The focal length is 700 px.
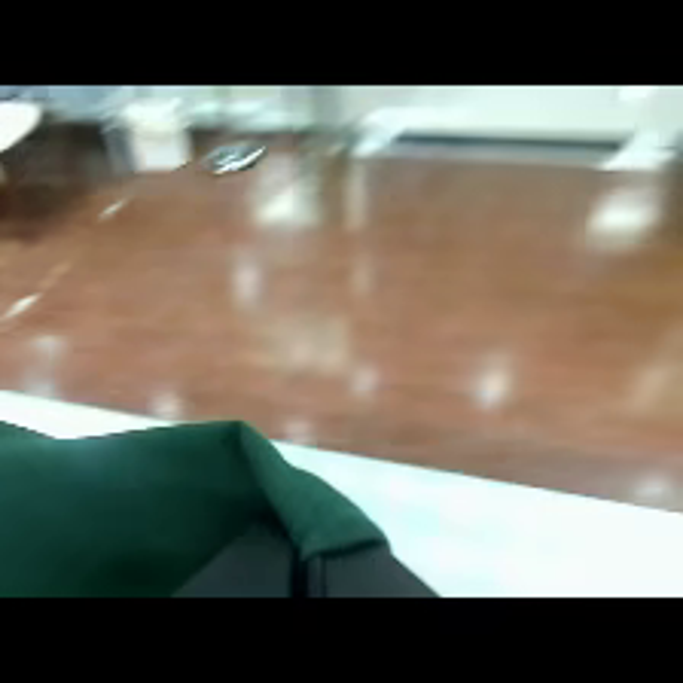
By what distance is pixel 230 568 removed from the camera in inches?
5.60

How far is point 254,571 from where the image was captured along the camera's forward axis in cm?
14.1

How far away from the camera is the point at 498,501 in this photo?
83.0 cm

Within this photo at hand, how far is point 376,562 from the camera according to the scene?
0.147 meters

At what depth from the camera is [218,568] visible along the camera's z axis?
142mm
